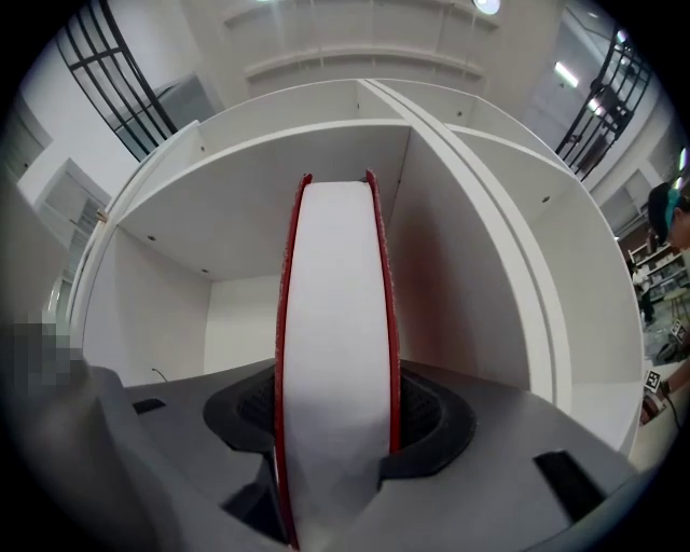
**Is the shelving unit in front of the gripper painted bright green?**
No, it is white.

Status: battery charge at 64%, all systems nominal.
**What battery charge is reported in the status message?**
64%

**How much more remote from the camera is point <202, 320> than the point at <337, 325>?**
209 mm.

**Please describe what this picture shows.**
A wide-angle view shows a gripper holding a thick, red-sided object with a white middle in front of white shelving compartments, with a person partly visible at the right edge.

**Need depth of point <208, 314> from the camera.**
295 mm.

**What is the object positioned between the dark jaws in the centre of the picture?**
It appears to be a thick book with red covers and white pages.

